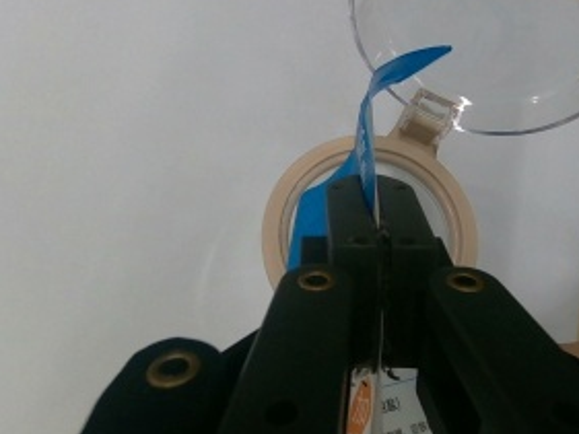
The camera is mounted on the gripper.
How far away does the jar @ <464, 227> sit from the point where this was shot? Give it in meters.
0.163 m.
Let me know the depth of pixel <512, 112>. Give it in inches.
Approximately 5.7 in.
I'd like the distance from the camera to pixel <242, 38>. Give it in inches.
It's 11.3 in away.
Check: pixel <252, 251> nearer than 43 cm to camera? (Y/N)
Y
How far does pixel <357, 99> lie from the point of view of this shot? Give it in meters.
Approximately 0.277 m.
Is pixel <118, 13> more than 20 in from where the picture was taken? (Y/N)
N
